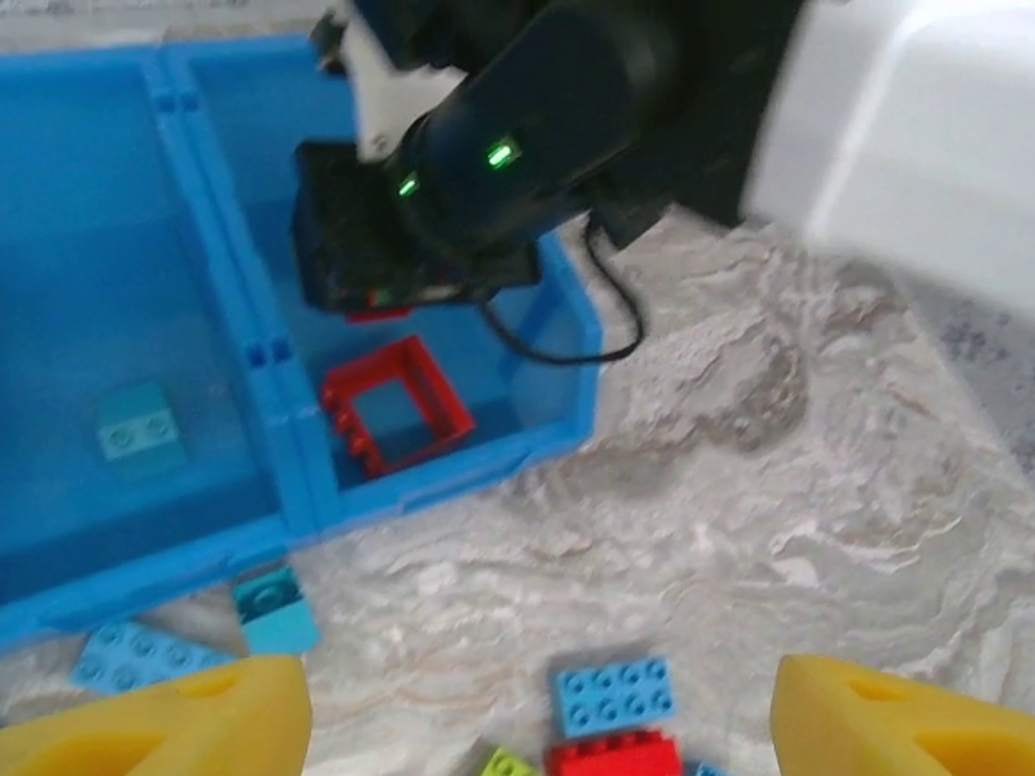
Hooking the glossy blue bin near 122,179 and towing it leftward across the picture would take it which way, away from the centre or toward the centre?
away from the centre
Would the glossy blue bin near 122,179 mostly fit inside a crop of the image's left half?
yes
